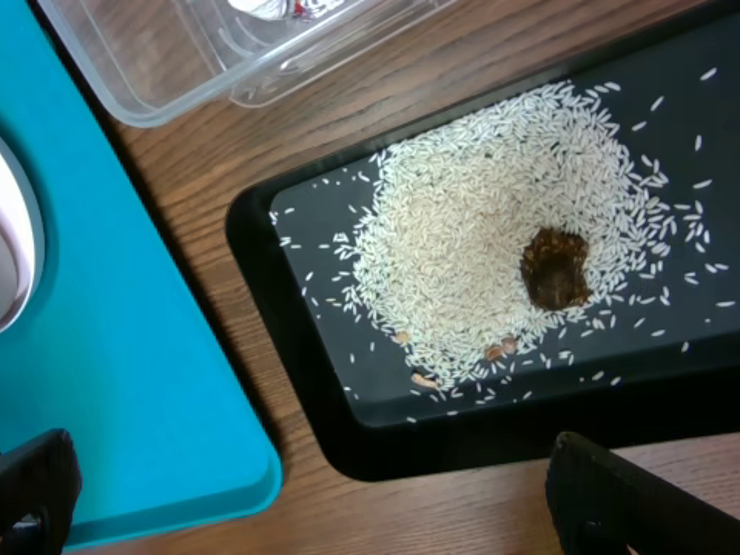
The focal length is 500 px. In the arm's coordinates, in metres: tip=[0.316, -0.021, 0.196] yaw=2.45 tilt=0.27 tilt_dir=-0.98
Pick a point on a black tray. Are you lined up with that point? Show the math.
Black tray: pixel (720, 390)
Where the gripper would land: (405, 218)
Gap right in the image ≈ 0.167 m
Gap up in the image ≈ -0.077 m
Image right, in the arm's axes = (cos(yaw), sin(yaw)) = (cos(2.45), sin(2.45)) = (-0.770, 0.638)
Image up, in the arm's axes = (-sin(yaw), cos(yaw)) = (-0.638, -0.770)
Move = gap right · image right + gap up · image up = 0.167 · (-0.770, 0.638) + (-0.077) · (-0.638, -0.770) = (-0.079, 0.166) m
New position = tip + move = (0.316, -0.021) + (-0.079, 0.166) = (0.237, 0.145) m
Distance to move = √((-0.079)² + 0.166²) = 0.184 m
Lined up (within 0.02 m)? 0.184 ≥ 0.02, so no
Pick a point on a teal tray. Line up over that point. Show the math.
Teal tray: pixel (107, 369)
Where the gripper would land: (405, 218)
Gap right in the image ≈ -0.214 m
Gap up in the image ≈ -0.135 m
Image right, in the arm's axes = (cos(yaw), sin(yaw)) = (cos(2.45), sin(2.45)) = (-0.770, 0.638)
Image up, in the arm's axes = (-sin(yaw), cos(yaw)) = (-0.638, -0.770)
Move = gap right · image right + gap up · image up = -0.214 · (-0.770, 0.638) + (-0.135) · (-0.638, -0.770) = (0.251, -0.033) m
New position = tip + move = (0.316, -0.021) + (0.251, -0.033) = (0.567, -0.054) m
Distance to move = √(0.251² + (-0.033)²) = 0.253 m
Already lined up (within 0.02 m)? 0.253 ≥ 0.02, so no
